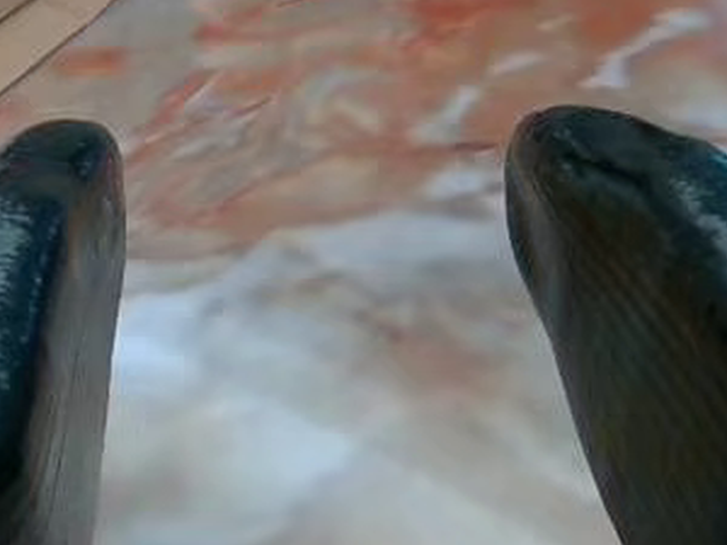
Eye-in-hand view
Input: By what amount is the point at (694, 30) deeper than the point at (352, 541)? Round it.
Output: Roughly 17cm.
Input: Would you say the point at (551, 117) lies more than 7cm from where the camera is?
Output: yes
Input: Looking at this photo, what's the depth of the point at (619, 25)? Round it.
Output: That's 35cm.
